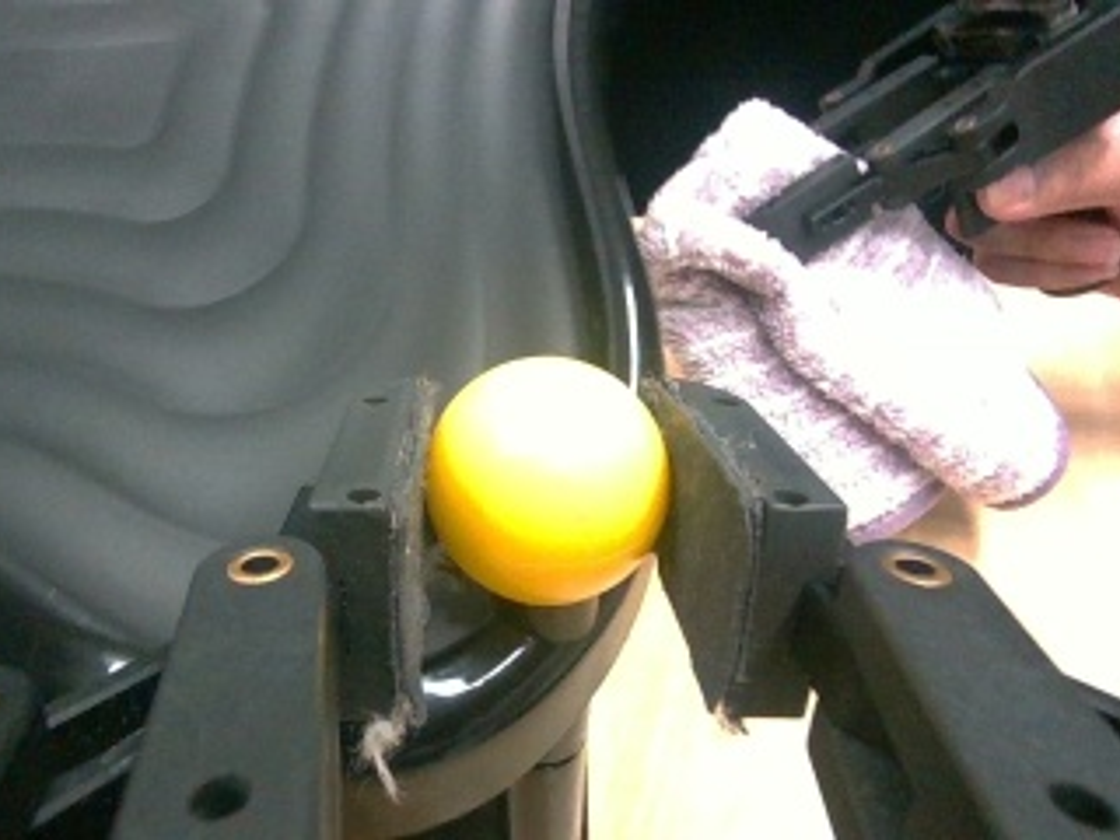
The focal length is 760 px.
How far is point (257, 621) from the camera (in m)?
0.06
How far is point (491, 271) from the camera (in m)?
0.18
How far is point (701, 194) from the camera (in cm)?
24.6
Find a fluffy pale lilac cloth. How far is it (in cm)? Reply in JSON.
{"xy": [852, 351], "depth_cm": 22.9}
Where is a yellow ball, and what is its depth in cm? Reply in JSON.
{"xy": [544, 477], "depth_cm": 8.9}
